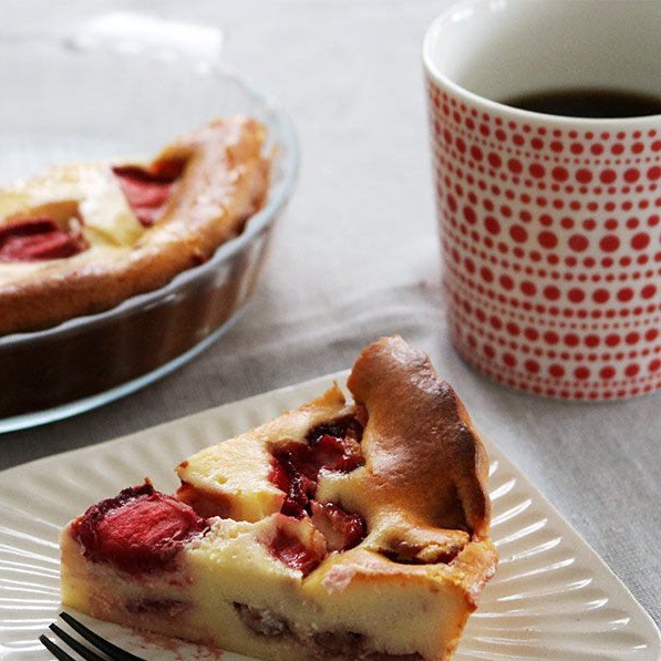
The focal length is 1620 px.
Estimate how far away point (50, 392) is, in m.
0.490
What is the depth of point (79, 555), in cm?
42.4
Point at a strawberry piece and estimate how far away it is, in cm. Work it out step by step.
Pixel: (137, 529)
Opposite edges: (73, 536), (207, 524)
Apparent span = √((207 − 73)² + (536 − 524)²) = 135 px
Real span ≈ 3.5 cm
Depth = focal length × real span ÷ apparent span = 1620 × 3.5 ÷ 135 = 42.0 cm
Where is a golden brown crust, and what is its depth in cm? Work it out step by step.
Pixel: (419, 442)
Opposite edges: (374, 344), (476, 537)
Apparent span = √((476 − 374)² + (537 − 344)²) = 218 px
Real span ≈ 5.7 cm
Depth = focal length × real span ÷ apparent span = 1620 × 5.7 ÷ 218 = 42.4 cm
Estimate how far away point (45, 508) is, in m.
0.455
